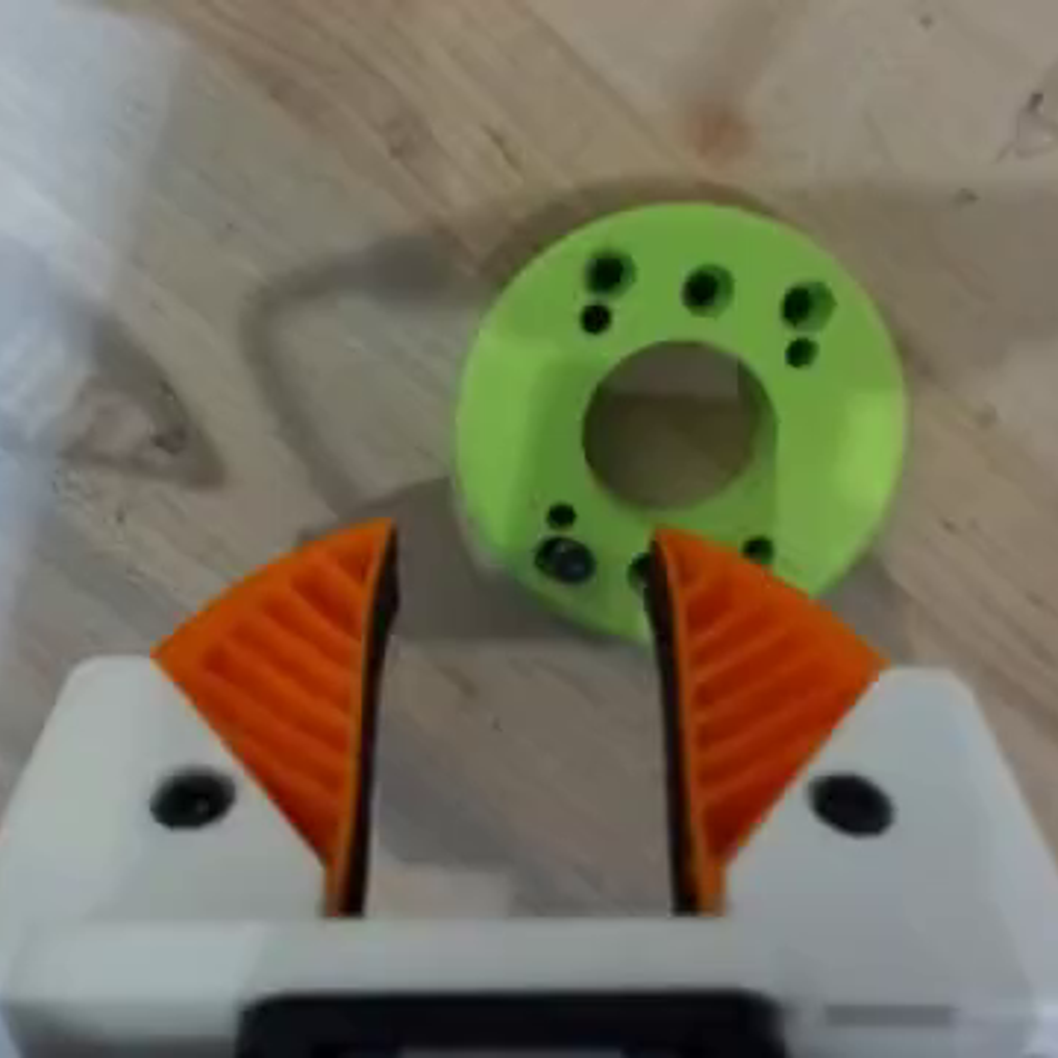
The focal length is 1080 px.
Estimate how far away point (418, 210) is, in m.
0.225
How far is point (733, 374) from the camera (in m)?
0.229
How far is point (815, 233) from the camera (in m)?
0.223
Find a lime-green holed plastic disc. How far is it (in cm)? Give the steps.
Pixel: (692, 268)
Opposite edges: (457, 469), (895, 356)
Size in the image = √((895 − 457)² + (469 − 356)²) = 452 px
Actual size ≈ 9.1 cm
Distance from the camera = focal length × actual size ÷ size in the image = 1080 × 9.1 ÷ 452 = 21.7 cm
